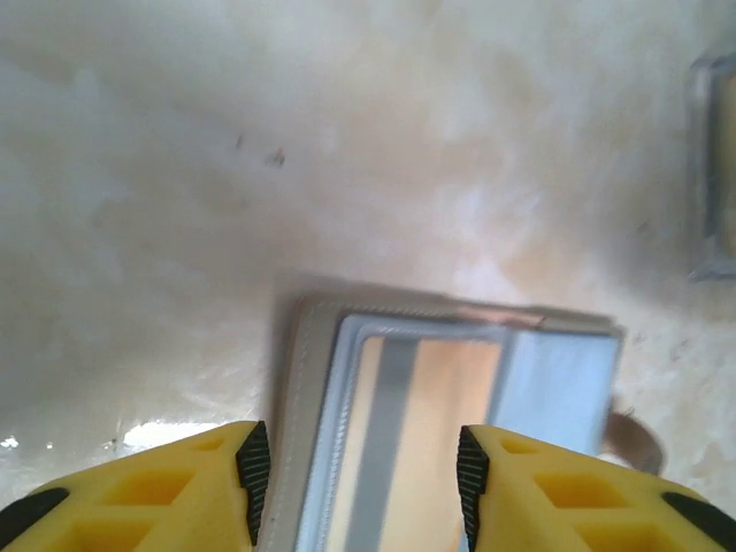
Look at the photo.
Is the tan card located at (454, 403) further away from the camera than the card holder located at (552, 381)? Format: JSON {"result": false}
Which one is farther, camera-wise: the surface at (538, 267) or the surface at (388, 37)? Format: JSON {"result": "surface at (538, 267)"}
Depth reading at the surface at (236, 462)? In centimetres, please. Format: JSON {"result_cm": 7.8}
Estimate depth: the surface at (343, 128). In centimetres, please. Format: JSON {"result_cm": 12.7}
